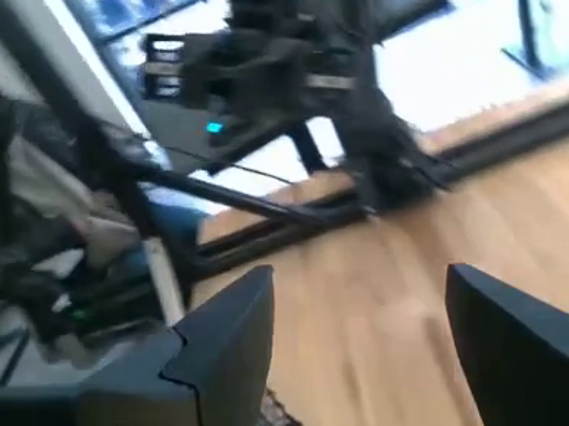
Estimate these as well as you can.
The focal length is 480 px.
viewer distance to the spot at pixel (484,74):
260.3 cm.
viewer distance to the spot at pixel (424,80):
270.8 cm.
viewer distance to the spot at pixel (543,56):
249.1 cm.
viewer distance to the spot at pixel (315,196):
82.1 cm.
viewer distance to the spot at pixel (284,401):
53.9 cm.
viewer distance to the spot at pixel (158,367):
6.3 cm.
